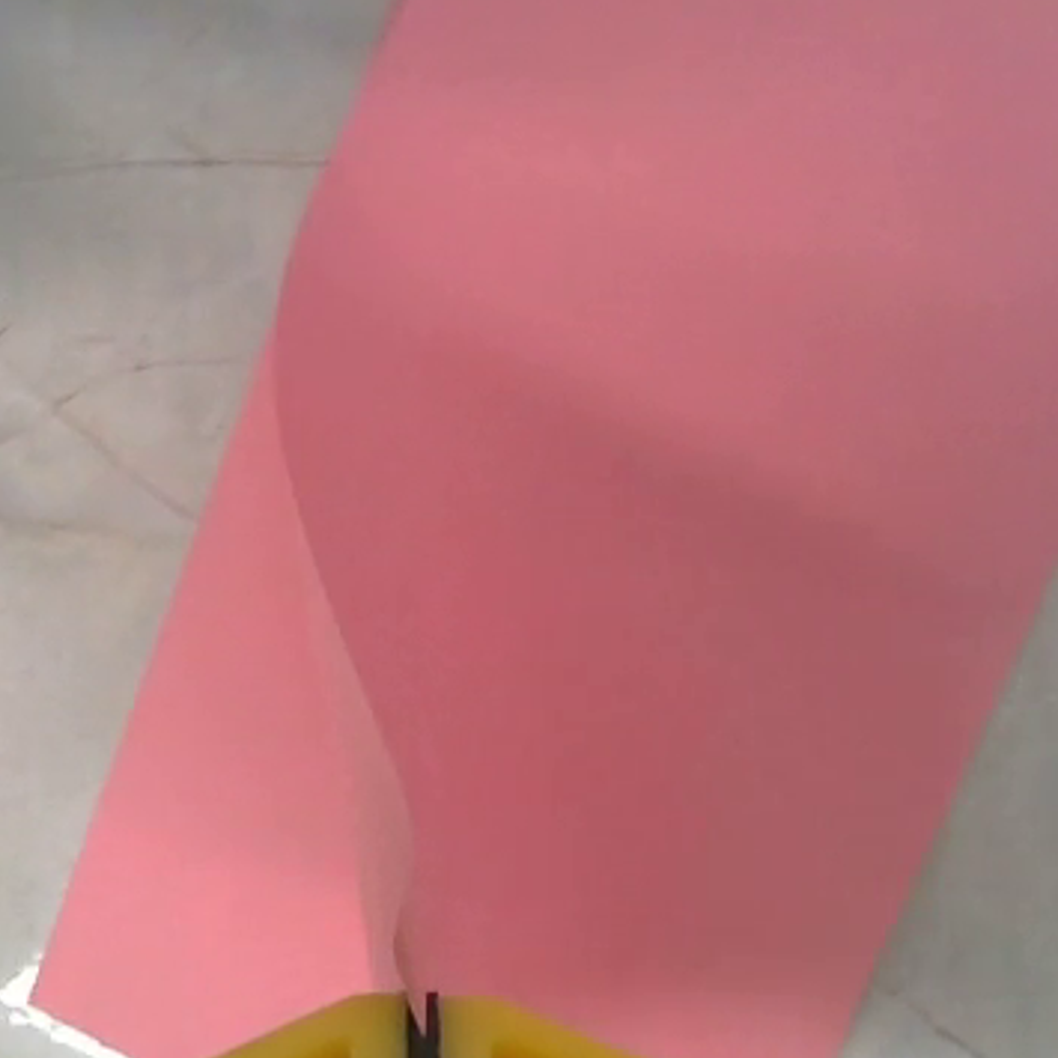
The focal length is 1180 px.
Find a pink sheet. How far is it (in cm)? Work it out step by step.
Location: (749, 242)
Endpoints: (286, 275), (1031, 608)
Span in the image = √((1031 − 286)² + (608 − 275)²) = 816 px
True span ≈ 10.1 cm
Distance from the camera = focal length × true span / span in the image = 1180 × 10.1 / 816 = 14.6 cm
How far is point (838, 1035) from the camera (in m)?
0.136
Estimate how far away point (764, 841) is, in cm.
13.8
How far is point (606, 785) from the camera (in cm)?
14.3
